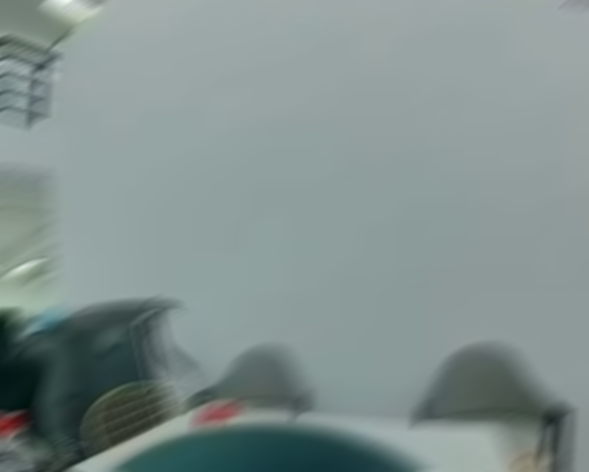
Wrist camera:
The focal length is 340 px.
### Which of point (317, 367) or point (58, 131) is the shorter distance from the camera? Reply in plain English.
Checking point (317, 367) against point (58, 131), the one with less depth is point (317, 367).

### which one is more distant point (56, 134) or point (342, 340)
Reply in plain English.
In this photo, of point (56, 134) and point (342, 340), the more distant one is point (56, 134).

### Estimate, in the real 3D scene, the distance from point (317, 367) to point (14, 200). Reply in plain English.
The straight-line distance between point (317, 367) and point (14, 200) is 11.9 feet.

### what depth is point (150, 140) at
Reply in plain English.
Relative to the camera, point (150, 140) sits at a depth of 7.1 feet.

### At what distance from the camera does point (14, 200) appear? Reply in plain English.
Point (14, 200) sits 10.3 feet from the camera.

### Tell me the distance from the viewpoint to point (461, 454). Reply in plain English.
The z-distance from the camera to point (461, 454) is 1.5 feet.

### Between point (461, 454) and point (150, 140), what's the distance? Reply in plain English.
The estimated distance from point (150, 140) to point (461, 454) is 7.5 feet.

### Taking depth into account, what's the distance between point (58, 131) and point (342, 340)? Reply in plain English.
In the real scene, point (58, 131) and point (342, 340) are separated by 9.5 feet, point to point.

